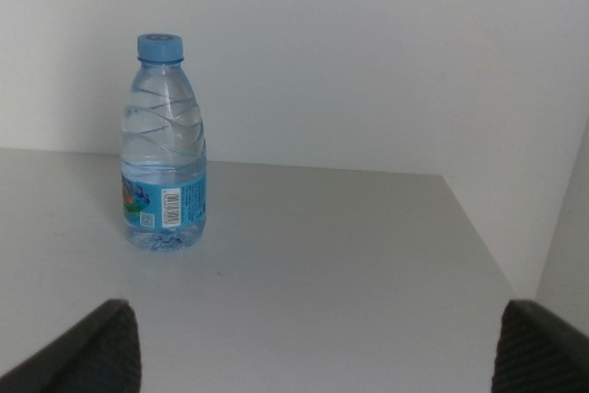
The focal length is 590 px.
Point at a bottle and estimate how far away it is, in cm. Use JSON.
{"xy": [164, 146], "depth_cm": 45.9}
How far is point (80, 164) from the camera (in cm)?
62.8
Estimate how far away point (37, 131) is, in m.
0.657
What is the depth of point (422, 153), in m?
0.674
